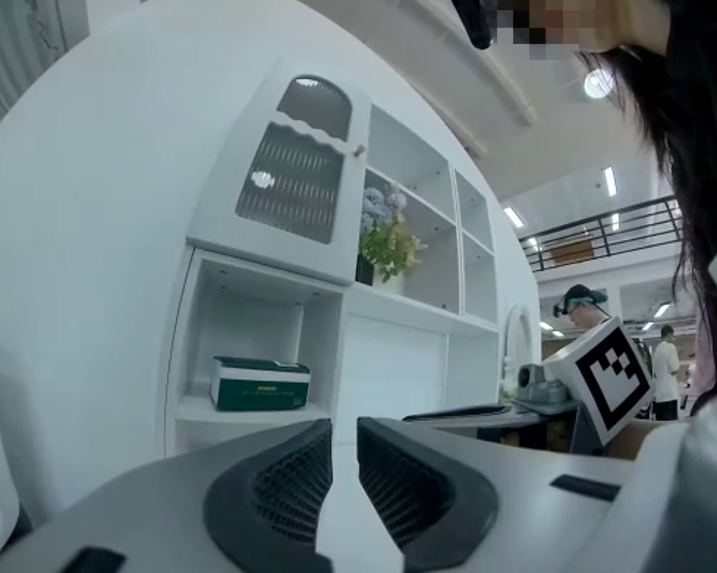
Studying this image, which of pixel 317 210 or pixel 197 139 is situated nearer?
pixel 317 210

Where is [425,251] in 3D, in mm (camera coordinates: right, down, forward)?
(247, -131, 805)

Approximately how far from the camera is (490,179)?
16.953 ft

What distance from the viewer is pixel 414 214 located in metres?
0.692

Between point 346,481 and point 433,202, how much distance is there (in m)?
1.065

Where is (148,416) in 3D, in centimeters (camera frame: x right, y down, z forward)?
(-48.2, 28.8, 32.7)

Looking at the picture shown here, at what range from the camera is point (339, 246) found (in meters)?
0.426

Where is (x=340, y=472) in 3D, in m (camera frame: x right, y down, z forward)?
(-0.048, 0.594, 0.562)

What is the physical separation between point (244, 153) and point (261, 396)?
43.6 cm

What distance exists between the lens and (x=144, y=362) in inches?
14.07

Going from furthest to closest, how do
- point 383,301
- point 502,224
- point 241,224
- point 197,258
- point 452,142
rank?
1. point 502,224
2. point 452,142
3. point 383,301
4. point 241,224
5. point 197,258

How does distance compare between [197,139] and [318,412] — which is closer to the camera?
[318,412]

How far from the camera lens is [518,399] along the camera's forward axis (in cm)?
16.9

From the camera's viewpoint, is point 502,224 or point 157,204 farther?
point 502,224

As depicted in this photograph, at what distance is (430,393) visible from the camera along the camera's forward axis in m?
0.849

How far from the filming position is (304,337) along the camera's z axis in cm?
55.2

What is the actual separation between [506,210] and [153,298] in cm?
681.5

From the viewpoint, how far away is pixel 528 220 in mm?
4880

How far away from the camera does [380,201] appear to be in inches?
20.78

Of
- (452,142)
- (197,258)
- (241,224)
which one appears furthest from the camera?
(452,142)

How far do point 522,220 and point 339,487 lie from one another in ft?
21.577

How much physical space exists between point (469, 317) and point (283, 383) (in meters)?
0.597

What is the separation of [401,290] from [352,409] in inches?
17.87
